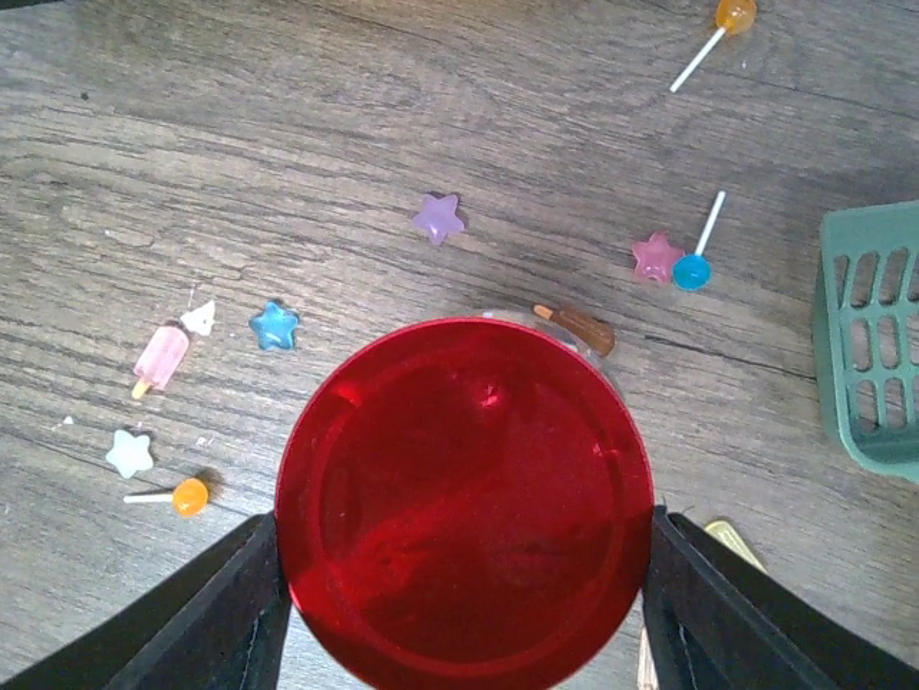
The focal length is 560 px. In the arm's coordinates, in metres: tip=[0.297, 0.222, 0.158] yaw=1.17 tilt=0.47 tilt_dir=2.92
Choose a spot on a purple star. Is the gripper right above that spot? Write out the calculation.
Purple star: pixel (438, 219)
Where the gripper would land: (465, 547)
Offset right in the picture ≈ -0.024 m
Offset up in the picture ≈ 0.090 m
Picture right, in the arm's axes = (cos(yaw), sin(yaw)) = (cos(1.17), sin(1.17)) = (0.390, 0.921)
Picture up, in the arm's axes = (-sin(yaw), cos(yaw)) = (-0.921, 0.390)
Move = offset right · picture right + offset up · picture up = -0.024 · (0.390, 0.921) + 0.090 · (-0.921, 0.390) = (-0.092, 0.013) m
Target = tip + move = (0.297, 0.222) + (-0.092, 0.013) = (0.205, 0.235) m
Distance to move = √((-0.092)² + 0.013²) = 0.093 m
Lined up (within 0.02 m)? 0.093 ≥ 0.02, so no
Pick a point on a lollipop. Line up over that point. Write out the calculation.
Lollipop: pixel (733, 22)
Where the gripper would land: (465, 547)
Offset right in the picture ≈ 0.094 m
Offset up in the picture ≈ 0.165 m
Picture right, in the arm's axes = (cos(yaw), sin(yaw)) = (cos(1.17), sin(1.17)) = (0.390, 0.921)
Picture up, in the arm's axes = (-sin(yaw), cos(yaw)) = (-0.921, 0.390)
Move = offset right · picture right + offset up · picture up = 0.094 · (0.390, 0.921) + 0.165 · (-0.921, 0.390) = (-0.115, 0.151) m
Target = tip + move = (0.297, 0.222) + (-0.115, 0.151) = (0.182, 0.373) m
Distance to move = √((-0.115)² + 0.151²) = 0.190 m
Lined up already (within 0.02 m)? 0.190 ≥ 0.02, so no
